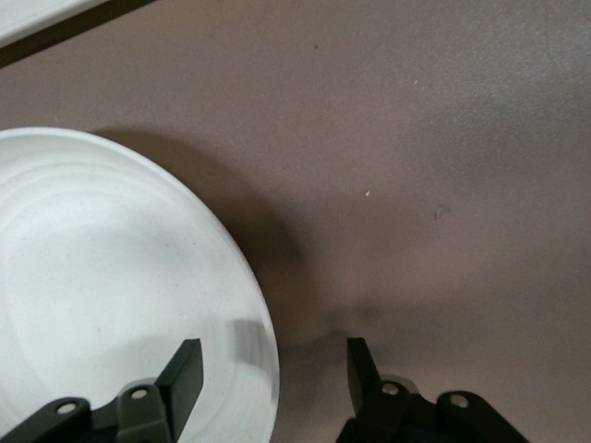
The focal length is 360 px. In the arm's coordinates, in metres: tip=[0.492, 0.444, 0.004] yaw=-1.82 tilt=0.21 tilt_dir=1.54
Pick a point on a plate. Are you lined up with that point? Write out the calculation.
Plate: at (120, 268)
Spot straight below the gripper: (274, 352)
Offset right in the image: about -0.076 m
Offset up in the image: about 0.038 m
Image right, in the arm's axes = (cos(yaw), sin(yaw)) = (cos(-1.82), sin(-1.82)) = (-0.247, -0.969)
Image up, in the arm's axes = (-sin(yaw), cos(yaw)) = (0.969, -0.247)
Move = offset right * image right + offset up * image up = -0.076 * (-0.247, -0.969) + 0.038 * (0.969, -0.247) = (0.056, 0.064) m
Target = tip + move = (0.492, 0.444) + (0.056, 0.064) = (0.548, 0.508) m
Length of the move = sqrt(0.056^2 + 0.064^2) = 0.085 m
Lined up (within 0.02 m)? 0.085 >= 0.02, so no
